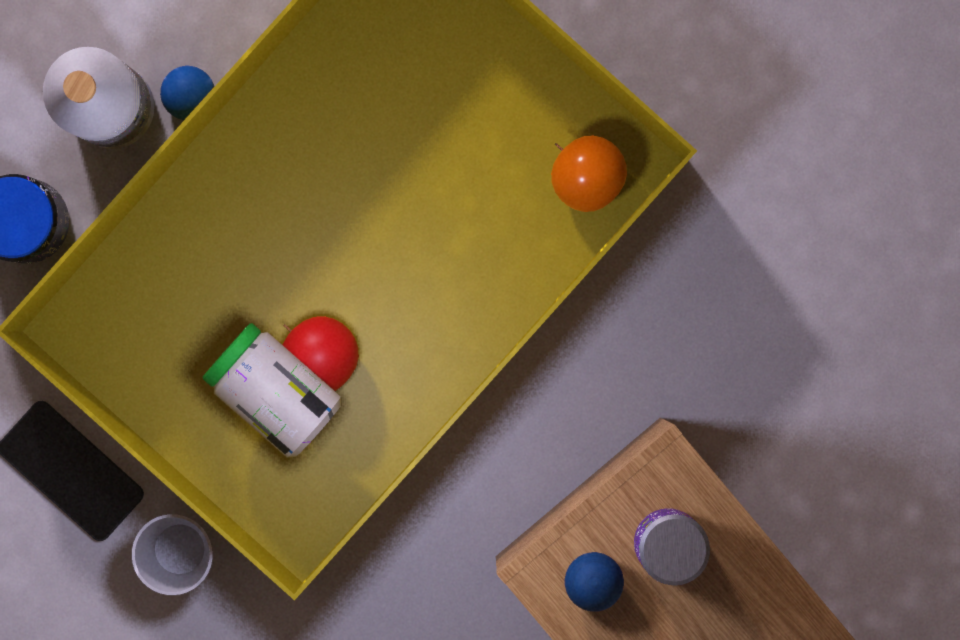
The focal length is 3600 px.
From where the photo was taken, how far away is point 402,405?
3.74 metres

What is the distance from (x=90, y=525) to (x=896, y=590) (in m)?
0.84

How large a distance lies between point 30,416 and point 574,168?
0.62m

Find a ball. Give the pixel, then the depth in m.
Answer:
[594, 581], 3.405 m

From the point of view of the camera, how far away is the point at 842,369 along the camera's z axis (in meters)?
3.74

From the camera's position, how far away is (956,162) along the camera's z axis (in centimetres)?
374.4

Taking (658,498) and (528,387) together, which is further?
(528,387)

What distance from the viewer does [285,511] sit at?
374.0 centimetres

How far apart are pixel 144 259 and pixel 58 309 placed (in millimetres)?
103

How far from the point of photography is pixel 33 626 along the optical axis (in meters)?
3.74

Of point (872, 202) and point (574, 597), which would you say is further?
point (872, 202)

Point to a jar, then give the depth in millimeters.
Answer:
(272,391), 3595 millimeters

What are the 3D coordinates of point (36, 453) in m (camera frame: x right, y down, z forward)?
(-0.461, 0.139, 3.735)

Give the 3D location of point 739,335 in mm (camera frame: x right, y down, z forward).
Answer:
(270, 16, 3743)

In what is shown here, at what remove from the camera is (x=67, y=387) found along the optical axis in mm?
3602

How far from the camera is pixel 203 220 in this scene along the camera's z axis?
3.74 meters

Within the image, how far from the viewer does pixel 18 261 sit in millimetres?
3635

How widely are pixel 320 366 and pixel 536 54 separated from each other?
0.40 metres

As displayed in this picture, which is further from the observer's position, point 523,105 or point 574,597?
point 523,105
